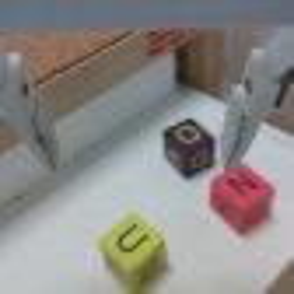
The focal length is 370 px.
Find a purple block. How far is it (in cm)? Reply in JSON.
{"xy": [187, 145], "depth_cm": 31.6}
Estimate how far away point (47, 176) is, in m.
0.347
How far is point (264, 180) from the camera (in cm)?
28.1
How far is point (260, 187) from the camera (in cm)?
27.6
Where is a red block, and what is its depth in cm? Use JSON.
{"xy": [236, 194], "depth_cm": 27.3}
